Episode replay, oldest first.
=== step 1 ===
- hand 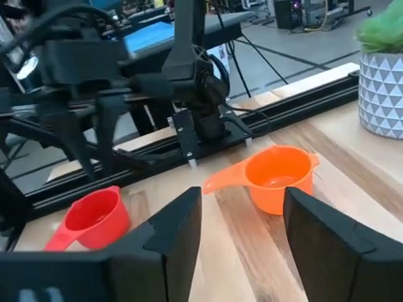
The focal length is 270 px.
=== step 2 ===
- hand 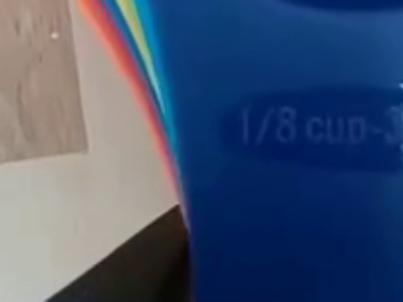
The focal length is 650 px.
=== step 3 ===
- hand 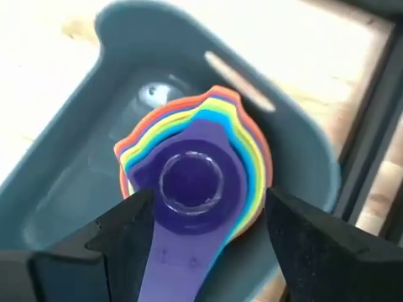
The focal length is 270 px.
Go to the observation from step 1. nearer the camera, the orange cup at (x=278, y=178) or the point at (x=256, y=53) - the orange cup at (x=278, y=178)
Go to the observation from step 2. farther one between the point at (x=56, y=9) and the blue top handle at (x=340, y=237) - the point at (x=56, y=9)
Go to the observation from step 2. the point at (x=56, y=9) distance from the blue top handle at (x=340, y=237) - 10 cm
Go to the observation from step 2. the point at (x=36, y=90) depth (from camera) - 14 cm
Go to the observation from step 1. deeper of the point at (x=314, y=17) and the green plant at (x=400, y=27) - the point at (x=314, y=17)
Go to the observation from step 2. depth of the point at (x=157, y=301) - 8 cm
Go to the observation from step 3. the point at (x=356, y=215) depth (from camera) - 20 cm
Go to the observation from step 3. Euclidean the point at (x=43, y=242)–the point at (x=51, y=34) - 16 cm
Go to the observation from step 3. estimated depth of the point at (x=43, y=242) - 20 cm
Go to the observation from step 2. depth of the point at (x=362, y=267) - 7 cm
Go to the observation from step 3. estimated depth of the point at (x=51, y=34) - 19 cm
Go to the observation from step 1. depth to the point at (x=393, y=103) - 36 cm
